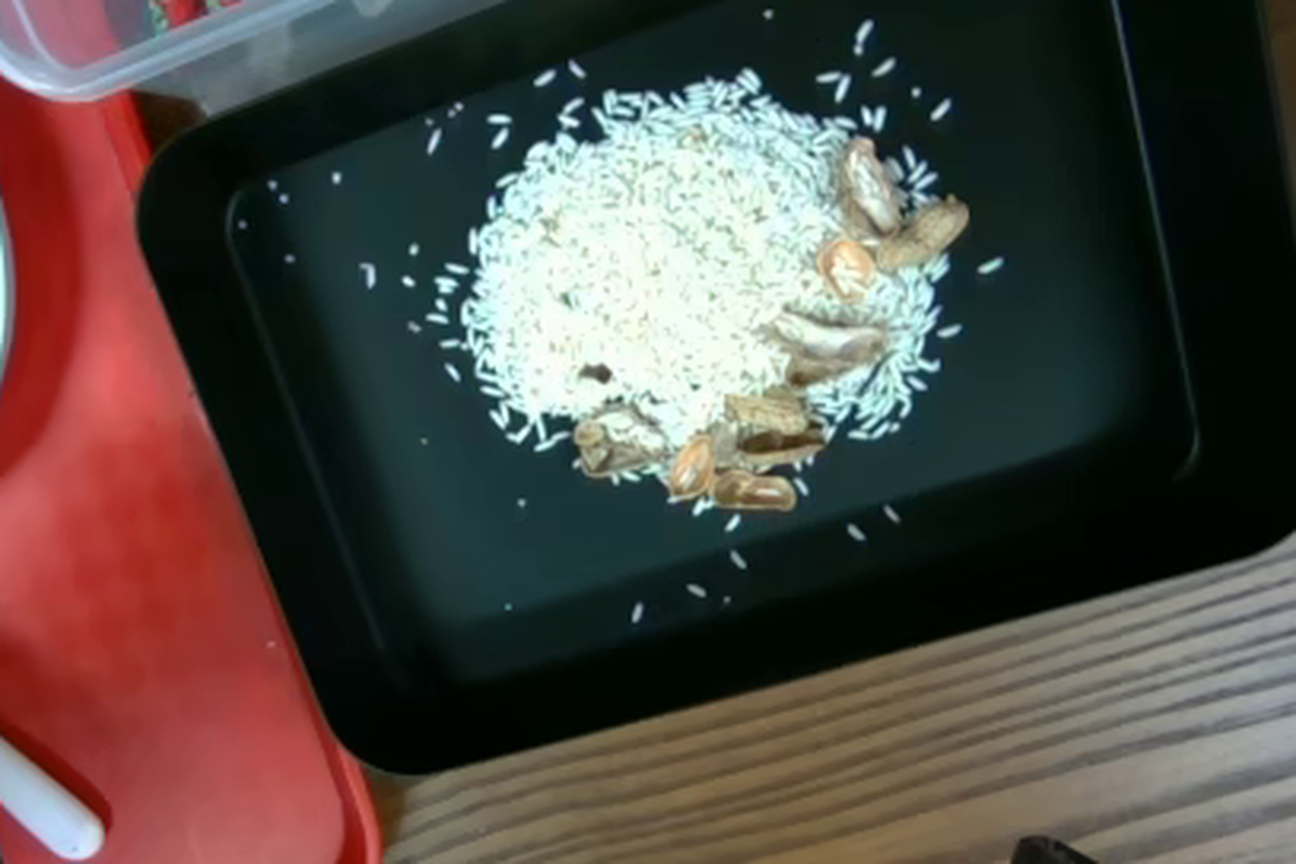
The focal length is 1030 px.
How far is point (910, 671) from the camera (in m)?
0.312
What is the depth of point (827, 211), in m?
0.279
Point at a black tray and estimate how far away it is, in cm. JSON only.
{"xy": [1107, 459], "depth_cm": 29.0}
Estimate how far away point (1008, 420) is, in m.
0.290
